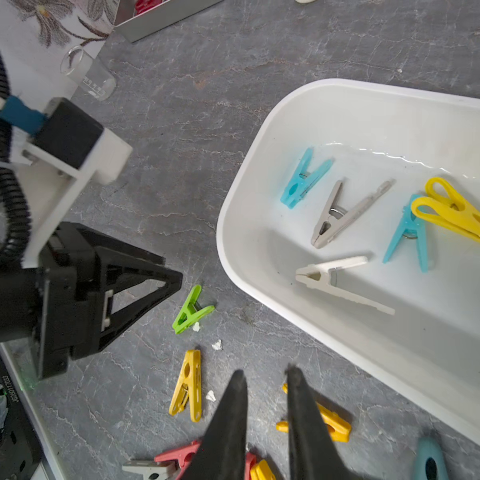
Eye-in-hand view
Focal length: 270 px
Prompt: Starting at the middle of the photo, does the path to the yellow clothespin seen at column 453, row 212 head towards or away from the left border? Return JSON.
Response: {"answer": "away from"}

Prompt: When listing objects in order starting from the image's left edge, does the yellow clothespin seen at column 453, row 212 come before or after the gripper? Return JSON.
Response: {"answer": "after"}

Prompt: Which side of centre would the white storage box seen at column 370, row 124 appear on in a copy of this photo wrongly mirrored left-to-right twice, right or left? Return JSON.
Response: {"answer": "right"}

